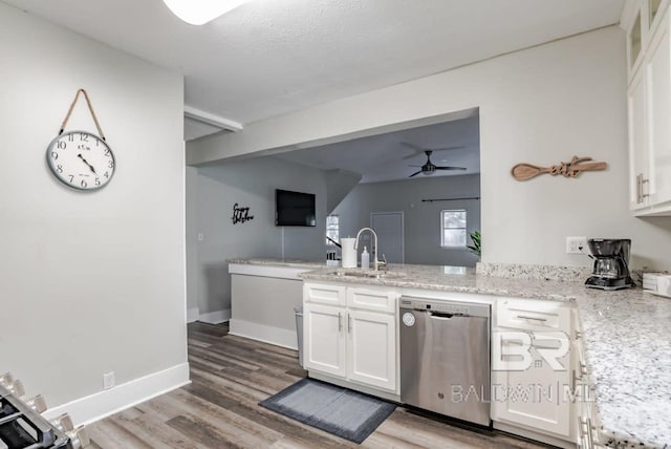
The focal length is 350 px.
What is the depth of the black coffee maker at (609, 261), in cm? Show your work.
Edge pixels: (609, 238), (609, 290)
Actual span ≈ 29.2 cm
Apparent span = 290 − 238 = 52 px
Depth = focal length × actual span ÷ apparent span = 350 × 29.2 ÷ 52 = 196.5 cm
